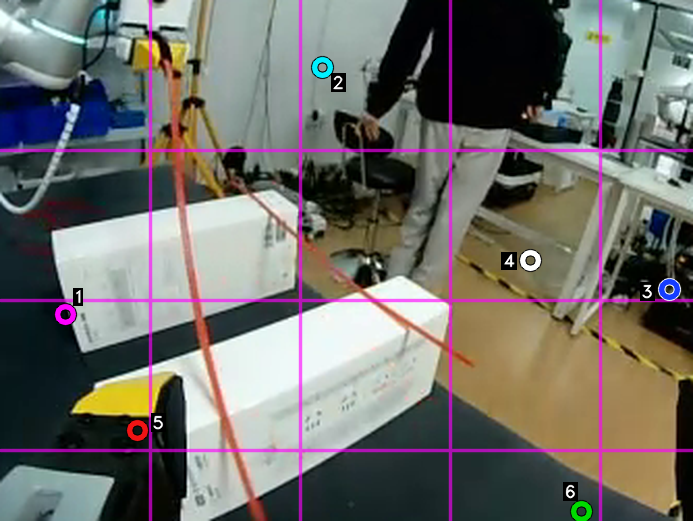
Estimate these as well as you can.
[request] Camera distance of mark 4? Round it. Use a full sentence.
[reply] Mark 4 lies at roughly 8 feet from the camera.
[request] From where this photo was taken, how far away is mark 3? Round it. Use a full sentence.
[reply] The estimated depth of mark 3 from the camera is 7 feet.
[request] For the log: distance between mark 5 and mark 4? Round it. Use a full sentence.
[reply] From mark 5 to mark 4 it is 8 feet.
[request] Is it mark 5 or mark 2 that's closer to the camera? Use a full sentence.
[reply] Between mark 5 and mark 2, the lens is nearest to mark 5.
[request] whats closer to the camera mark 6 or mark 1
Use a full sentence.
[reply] Between mark 6 and mark 1, the one more in the foreground is mark 6.
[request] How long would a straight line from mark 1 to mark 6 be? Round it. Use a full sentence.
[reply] Taking depth into account, mark 1 and mark 6 are 2 feet apart.
